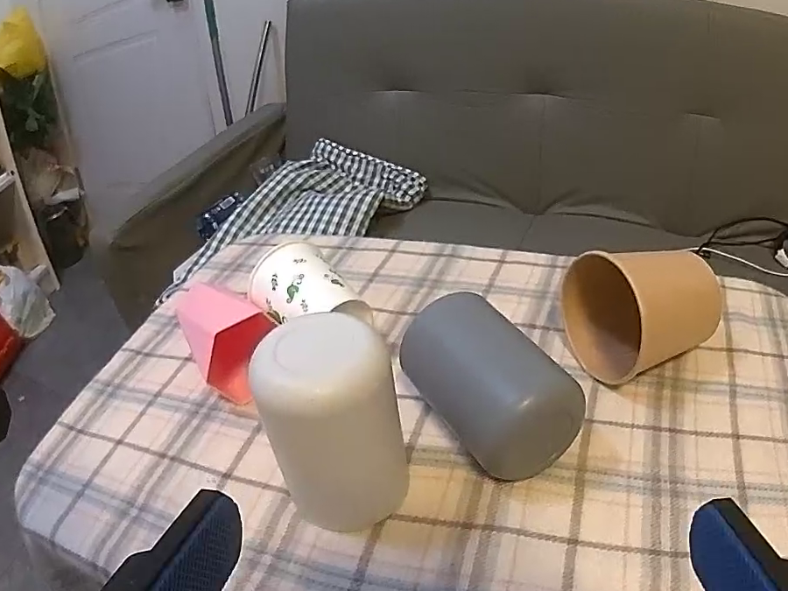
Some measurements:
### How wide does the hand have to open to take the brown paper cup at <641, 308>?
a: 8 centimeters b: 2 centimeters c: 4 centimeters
a: 8 centimeters

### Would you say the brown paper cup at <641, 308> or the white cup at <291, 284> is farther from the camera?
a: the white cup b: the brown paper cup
a: the white cup

